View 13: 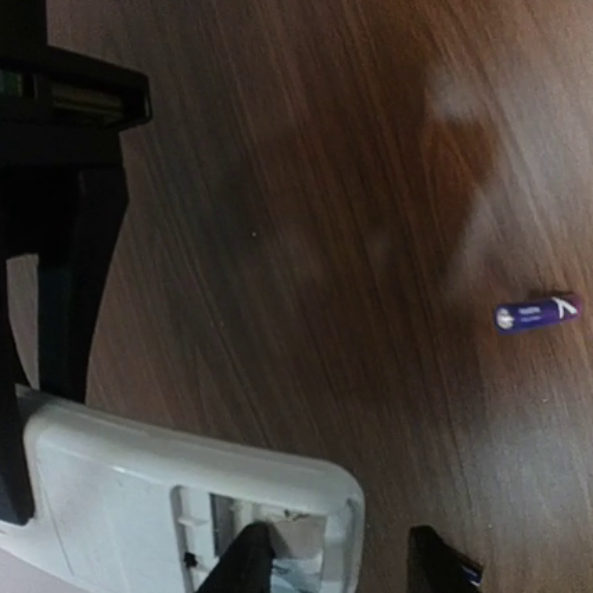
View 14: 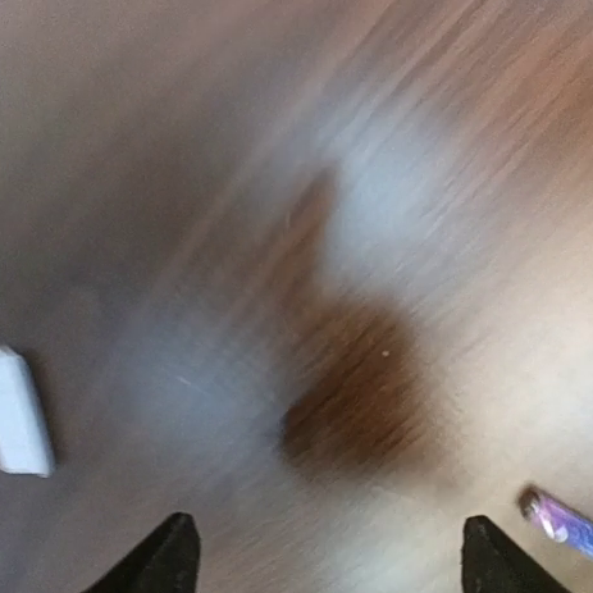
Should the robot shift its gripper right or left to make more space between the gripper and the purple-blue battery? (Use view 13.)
Left.
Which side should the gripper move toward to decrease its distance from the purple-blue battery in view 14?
Right.
